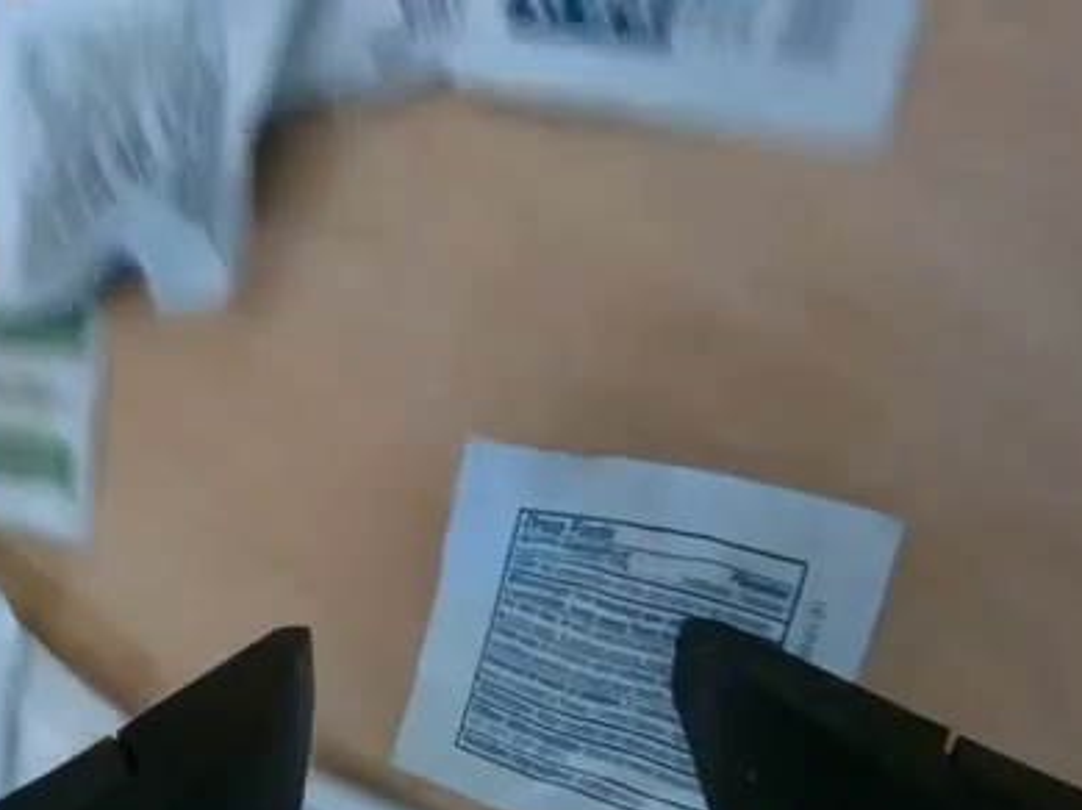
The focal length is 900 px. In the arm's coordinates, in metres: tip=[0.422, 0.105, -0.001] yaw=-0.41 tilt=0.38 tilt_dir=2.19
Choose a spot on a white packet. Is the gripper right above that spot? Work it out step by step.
White packet: pixel (645, 661)
Where the gripper would land: (503, 645)
Error right in the image ≈ 0.017 m
Error up in the image ≈ 0.000 m
Image right, in the arm's axes = (cos(yaw), sin(yaw)) = (cos(-0.41), sin(-0.41)) = (0.917, -0.399)
Image up, in the arm's axes = (-sin(yaw), cos(yaw)) = (0.399, 0.917)
Move = error right · image right + error up · image up = 0.017 · (0.917, -0.399) + 0.000 · (0.399, 0.917) = (0.016, -0.007) m
Target = tip + move = (0.422, 0.105) + (0.016, -0.007) = (0.438, 0.098) m
Length of the move = √(0.016² + (-0.007)²) = 0.017 m
Lined up (within 0.02 m)? 0.017 < 0.02, so yes
